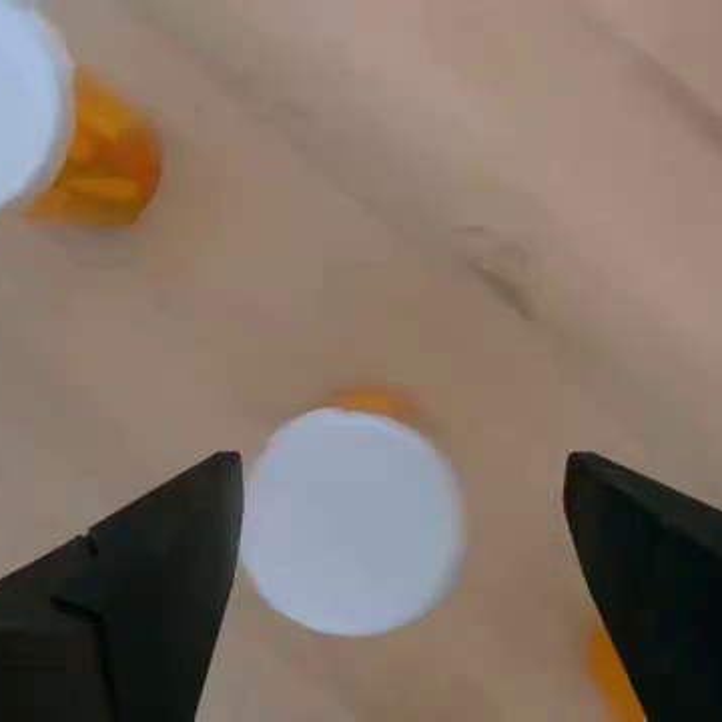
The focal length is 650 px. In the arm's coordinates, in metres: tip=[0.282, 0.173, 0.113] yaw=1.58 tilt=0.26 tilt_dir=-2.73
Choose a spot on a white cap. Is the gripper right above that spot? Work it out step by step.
White cap: at (355, 518)
Where the gripper would land: (412, 456)
Error right in the image ≈ -0.010 m
Error up in the image ≈ -0.012 m
Image right, in the arm's axes = (cos(yaw), sin(yaw)) = (cos(1.58), sin(1.58)) = (-0.009, 1.000)
Image up, in the arm's axes = (-sin(yaw), cos(yaw)) = (-1.000, -0.009)
Move = error right × image right + error up × image up = -0.010 × (-0.009, 1.000) + (-0.012) × (-1.000, -0.009) = (0.012, -0.010) m
Goal = tip + move = (0.282, 0.173) + (0.012, -0.010) = (0.294, 0.163) m
Distance to move = √(0.012² + (-0.010)²) = 0.016 m
Lined up (within 0.02 m)? 0.016 < 0.02, so yes
